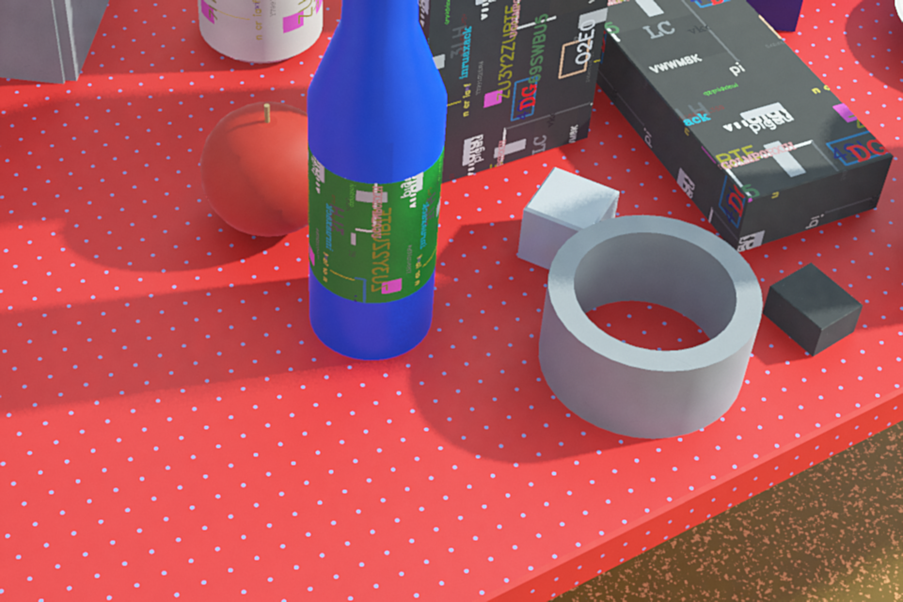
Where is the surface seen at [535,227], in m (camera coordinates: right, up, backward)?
(0.042, 0.037, -0.819)

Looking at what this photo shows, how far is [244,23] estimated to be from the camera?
2.982ft

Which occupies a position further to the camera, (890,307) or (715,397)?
(890,307)

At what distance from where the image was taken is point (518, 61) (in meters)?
0.838

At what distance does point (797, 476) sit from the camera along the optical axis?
175.9 cm

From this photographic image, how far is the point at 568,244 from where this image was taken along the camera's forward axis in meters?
0.781

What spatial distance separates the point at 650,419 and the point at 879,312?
15.2 centimetres

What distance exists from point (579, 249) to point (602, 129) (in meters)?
0.153

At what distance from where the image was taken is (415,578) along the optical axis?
705 millimetres

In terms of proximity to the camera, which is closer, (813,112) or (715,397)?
(715,397)

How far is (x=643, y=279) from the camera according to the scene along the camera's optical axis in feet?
2.669

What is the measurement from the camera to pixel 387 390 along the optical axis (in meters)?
0.776

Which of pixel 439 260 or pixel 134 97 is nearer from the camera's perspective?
pixel 439 260

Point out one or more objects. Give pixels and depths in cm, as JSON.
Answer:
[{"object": "block", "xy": [812, 308], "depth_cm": 79.9}, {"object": "box", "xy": [737, 118], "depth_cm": 86.6}]

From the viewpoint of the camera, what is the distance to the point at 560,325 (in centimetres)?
75.0

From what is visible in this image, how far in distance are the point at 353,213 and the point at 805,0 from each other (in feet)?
1.355

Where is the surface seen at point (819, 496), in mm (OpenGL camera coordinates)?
(389, -206, -1743)

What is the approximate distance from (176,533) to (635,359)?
0.215 meters
